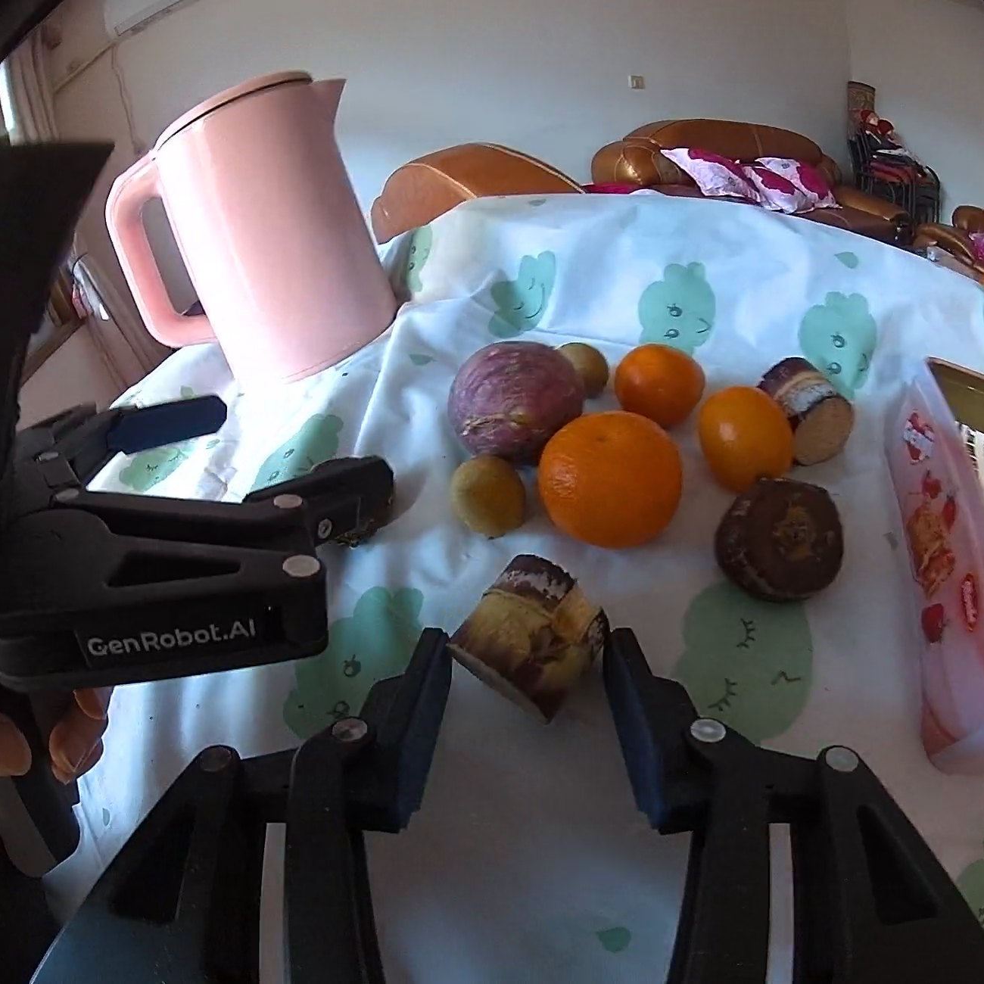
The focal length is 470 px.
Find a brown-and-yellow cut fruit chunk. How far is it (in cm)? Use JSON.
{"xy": [530, 636], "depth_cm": 10.1}
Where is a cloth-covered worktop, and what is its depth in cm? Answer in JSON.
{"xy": [671, 250], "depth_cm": 22.9}
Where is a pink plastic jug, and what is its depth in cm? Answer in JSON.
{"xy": [269, 228], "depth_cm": 21.6}
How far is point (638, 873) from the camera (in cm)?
8.6
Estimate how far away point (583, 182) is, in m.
2.04
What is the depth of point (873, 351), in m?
0.18
